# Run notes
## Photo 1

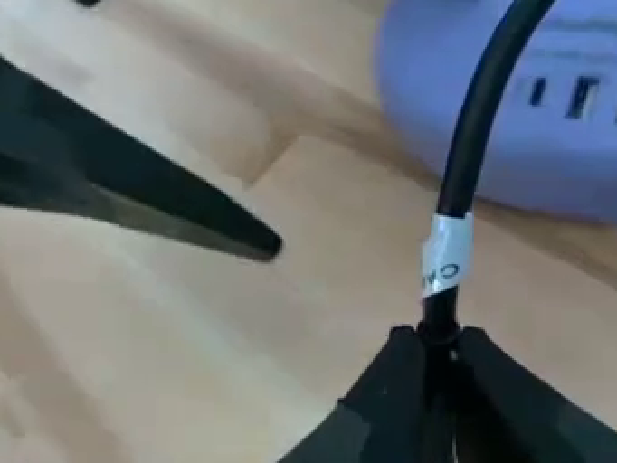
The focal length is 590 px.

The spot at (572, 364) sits 123 millimeters from the camera.
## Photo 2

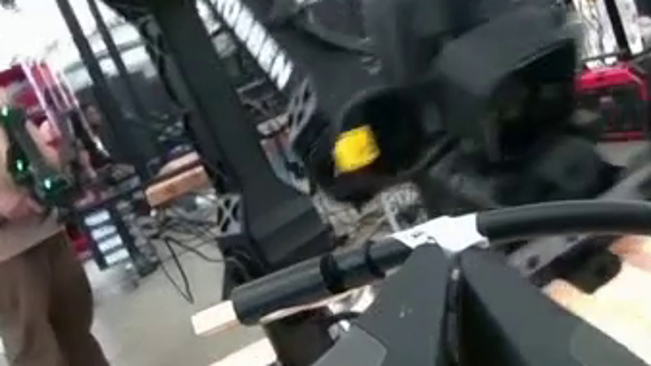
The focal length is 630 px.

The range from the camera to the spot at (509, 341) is 71 millimeters.
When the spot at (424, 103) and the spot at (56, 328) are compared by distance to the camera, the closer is the spot at (424, 103).
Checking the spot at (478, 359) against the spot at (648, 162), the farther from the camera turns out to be the spot at (648, 162).
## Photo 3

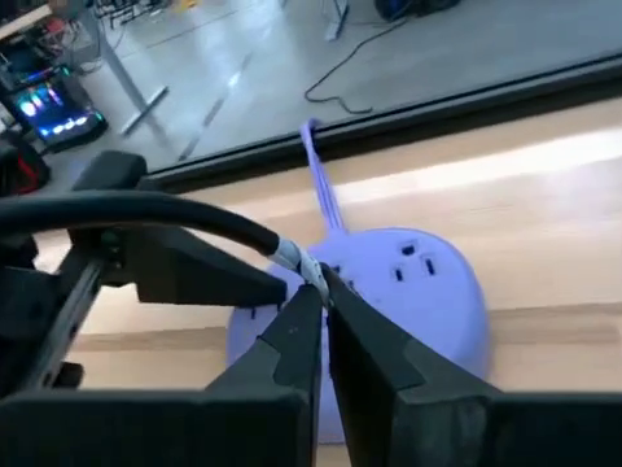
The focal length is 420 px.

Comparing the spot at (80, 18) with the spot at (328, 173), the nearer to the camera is the spot at (328, 173).
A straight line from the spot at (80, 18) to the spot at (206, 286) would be 2998 millimeters long.
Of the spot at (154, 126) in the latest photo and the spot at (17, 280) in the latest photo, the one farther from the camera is the spot at (154, 126) in the latest photo.
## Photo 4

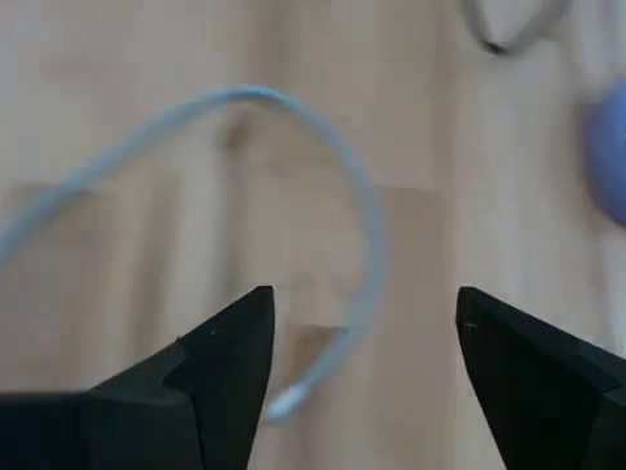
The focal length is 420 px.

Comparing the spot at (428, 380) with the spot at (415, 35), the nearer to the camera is the spot at (428, 380).
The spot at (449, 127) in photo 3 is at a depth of 282 millimeters.
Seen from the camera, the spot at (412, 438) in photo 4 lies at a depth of 221 millimeters.
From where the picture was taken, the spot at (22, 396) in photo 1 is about 177 millimeters away.
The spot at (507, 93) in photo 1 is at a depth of 127 millimeters.
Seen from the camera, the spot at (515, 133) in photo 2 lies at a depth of 249 millimeters.
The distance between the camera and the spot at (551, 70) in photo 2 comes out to 241 millimeters.
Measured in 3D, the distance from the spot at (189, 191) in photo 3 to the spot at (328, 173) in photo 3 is 129 millimeters.
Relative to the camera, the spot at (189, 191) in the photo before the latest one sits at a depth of 358 millimeters.
